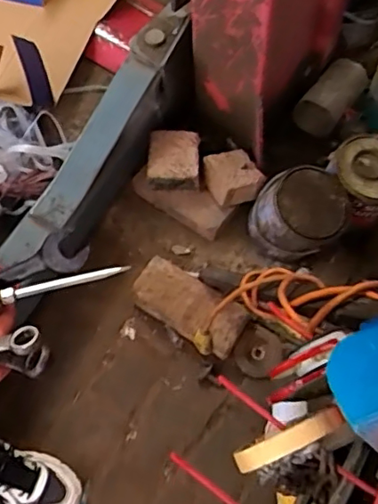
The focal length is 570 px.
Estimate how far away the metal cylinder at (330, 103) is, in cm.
128.6
